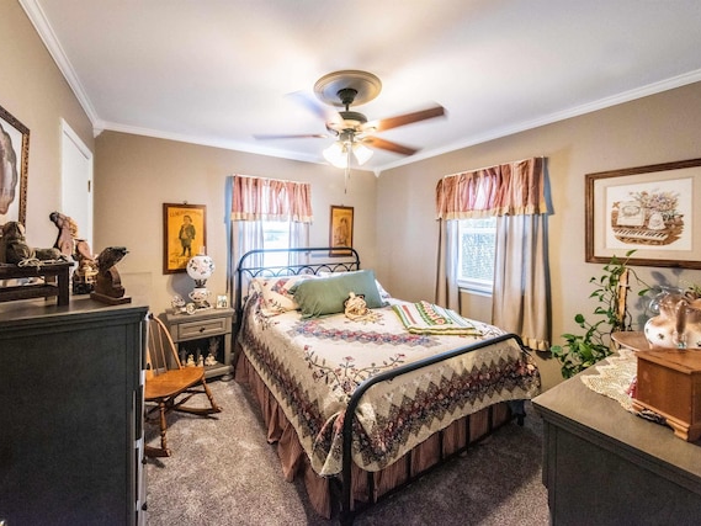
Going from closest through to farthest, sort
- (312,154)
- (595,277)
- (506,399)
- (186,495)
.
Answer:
1. (186,495)
2. (506,399)
3. (595,277)
4. (312,154)

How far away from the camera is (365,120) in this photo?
2.00 m

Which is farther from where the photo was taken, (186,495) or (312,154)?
(312,154)

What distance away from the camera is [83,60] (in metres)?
1.84

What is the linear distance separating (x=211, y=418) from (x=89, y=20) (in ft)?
8.59

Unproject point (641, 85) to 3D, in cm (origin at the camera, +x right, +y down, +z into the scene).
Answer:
(201, -123, 221)

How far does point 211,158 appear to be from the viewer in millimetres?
3314

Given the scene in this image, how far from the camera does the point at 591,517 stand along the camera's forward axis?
0.71 meters

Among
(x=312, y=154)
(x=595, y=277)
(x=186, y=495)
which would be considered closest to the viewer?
(x=186, y=495)

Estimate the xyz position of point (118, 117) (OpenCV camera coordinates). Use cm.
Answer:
(-204, -128, 269)

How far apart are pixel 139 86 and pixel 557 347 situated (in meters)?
3.67

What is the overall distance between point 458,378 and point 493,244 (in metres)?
1.86

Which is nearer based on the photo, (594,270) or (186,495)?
(186,495)

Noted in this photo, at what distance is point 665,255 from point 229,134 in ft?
12.3

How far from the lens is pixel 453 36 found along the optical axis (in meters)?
1.64

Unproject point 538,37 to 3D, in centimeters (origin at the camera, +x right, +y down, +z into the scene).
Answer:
(99, -119, 167)

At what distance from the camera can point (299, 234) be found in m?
3.84

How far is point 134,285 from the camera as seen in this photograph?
167 cm

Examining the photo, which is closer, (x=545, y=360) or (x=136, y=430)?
(x=136, y=430)

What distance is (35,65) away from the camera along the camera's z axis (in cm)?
148

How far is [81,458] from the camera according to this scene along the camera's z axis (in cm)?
93

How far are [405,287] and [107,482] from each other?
144 inches

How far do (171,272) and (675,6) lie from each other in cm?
394
